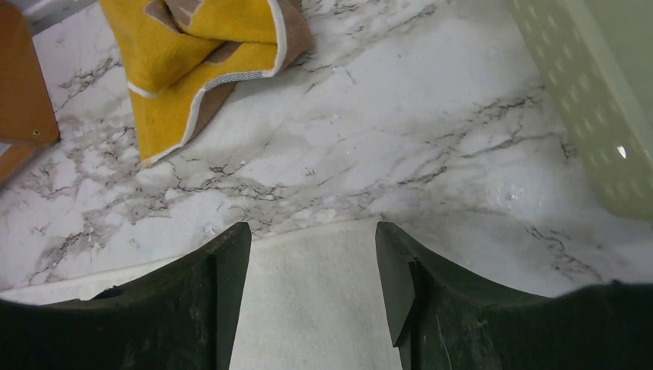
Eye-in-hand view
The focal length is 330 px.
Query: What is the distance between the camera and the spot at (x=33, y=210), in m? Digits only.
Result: 0.355
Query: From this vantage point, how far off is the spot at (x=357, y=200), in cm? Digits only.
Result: 21.9
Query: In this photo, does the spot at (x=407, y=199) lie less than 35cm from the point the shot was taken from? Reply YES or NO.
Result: YES.
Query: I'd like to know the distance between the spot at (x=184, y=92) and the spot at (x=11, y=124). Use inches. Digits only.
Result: 7.1
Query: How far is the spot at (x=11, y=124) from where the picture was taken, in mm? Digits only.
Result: 308
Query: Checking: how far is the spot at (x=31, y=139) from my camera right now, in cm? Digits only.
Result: 31.8
